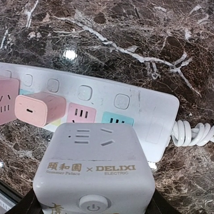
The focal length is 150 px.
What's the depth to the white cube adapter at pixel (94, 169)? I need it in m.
0.064 metres
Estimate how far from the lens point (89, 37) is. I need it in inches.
7.3 inches
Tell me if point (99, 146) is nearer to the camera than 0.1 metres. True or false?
true
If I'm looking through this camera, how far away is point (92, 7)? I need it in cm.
17.7 centimetres
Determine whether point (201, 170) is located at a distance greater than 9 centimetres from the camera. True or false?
true
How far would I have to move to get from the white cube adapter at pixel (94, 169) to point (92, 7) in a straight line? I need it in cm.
19.9 centimetres
